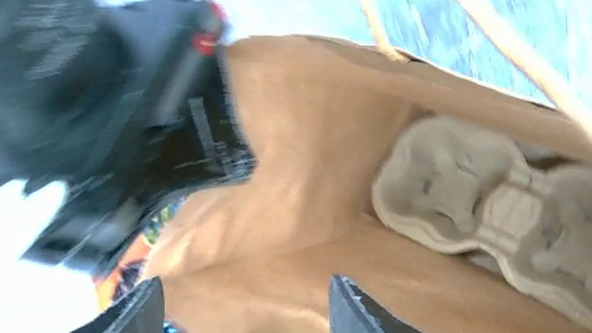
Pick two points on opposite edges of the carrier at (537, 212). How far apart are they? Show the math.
Real size ≈ 10.0 cm
Endpoints: (509, 284), (557, 165)
Size in the image = √((557 - 509)² + (284 - 165)²) = 128 px
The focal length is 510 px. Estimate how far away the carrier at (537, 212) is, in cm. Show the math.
Distance from the camera = focal length × real size / size in the image = 510 × 10.0 / 128 = 39.8 cm
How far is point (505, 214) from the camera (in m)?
0.401
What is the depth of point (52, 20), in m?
0.133
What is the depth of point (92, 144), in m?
0.147
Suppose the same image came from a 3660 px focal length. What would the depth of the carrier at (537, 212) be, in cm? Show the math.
Distance from the camera = focal length × real size / size in the image = 3660 × 10.0 / 128 = 285.9 cm
